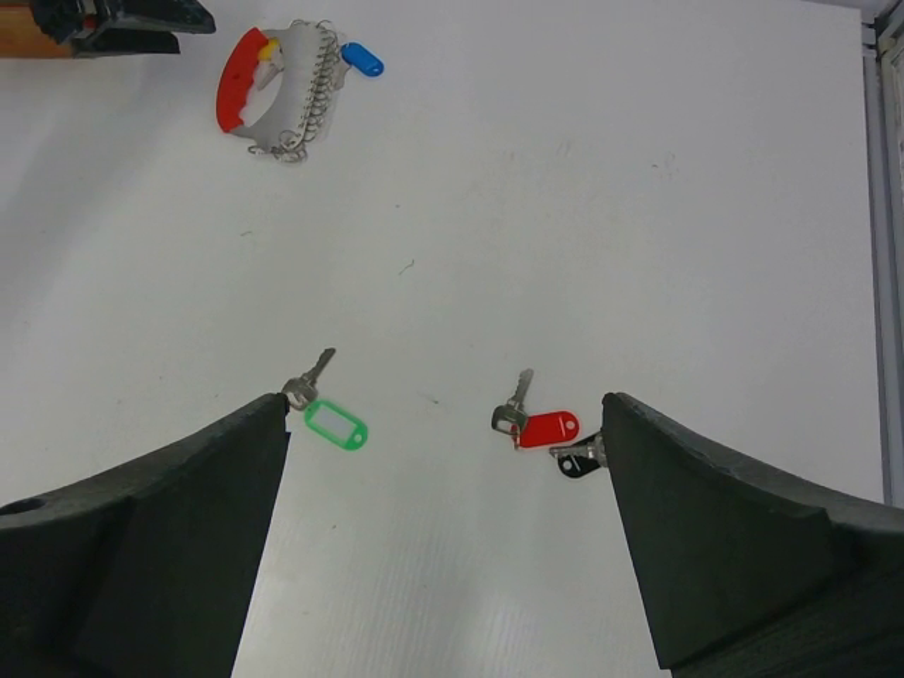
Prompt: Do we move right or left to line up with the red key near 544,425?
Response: right

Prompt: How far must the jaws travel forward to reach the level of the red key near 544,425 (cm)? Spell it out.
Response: twelve centimetres

